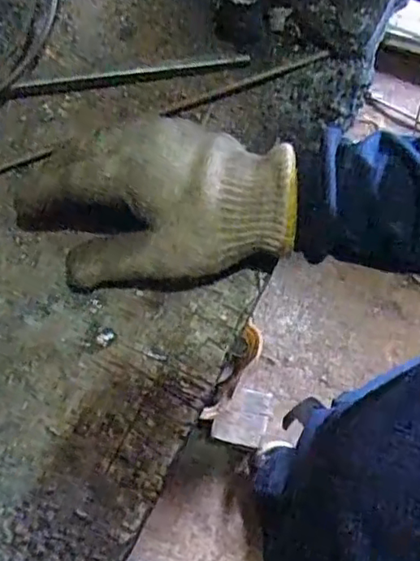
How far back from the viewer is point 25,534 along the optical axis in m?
0.34

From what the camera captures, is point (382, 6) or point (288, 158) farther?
point (382, 6)

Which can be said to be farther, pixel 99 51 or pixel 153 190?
pixel 99 51

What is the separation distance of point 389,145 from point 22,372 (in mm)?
250

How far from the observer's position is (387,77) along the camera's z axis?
144.0 cm

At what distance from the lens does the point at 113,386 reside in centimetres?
36.7

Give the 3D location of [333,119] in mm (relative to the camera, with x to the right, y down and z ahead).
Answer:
(84, -109, 414)

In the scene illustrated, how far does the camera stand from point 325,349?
127.5 centimetres

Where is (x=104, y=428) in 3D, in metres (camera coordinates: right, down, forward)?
(-0.060, 0.084, 0.359)

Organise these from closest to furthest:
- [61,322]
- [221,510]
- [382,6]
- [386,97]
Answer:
[61,322], [382,6], [221,510], [386,97]

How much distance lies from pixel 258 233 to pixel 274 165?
0.04 metres

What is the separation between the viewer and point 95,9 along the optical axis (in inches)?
18.46

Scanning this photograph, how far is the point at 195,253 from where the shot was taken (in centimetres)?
35.4

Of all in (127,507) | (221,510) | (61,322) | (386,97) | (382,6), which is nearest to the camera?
(127,507)

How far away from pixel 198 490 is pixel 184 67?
35.51 inches

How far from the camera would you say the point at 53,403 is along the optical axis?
36.4 cm

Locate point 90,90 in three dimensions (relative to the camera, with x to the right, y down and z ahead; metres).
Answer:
(-0.085, -0.136, 0.434)

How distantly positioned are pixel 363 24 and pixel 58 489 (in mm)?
370

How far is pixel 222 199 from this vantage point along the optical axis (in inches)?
13.56

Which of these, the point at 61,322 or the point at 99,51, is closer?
the point at 61,322

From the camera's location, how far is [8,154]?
1.380ft

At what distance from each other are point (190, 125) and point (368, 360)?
990mm

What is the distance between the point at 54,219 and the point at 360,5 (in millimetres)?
267
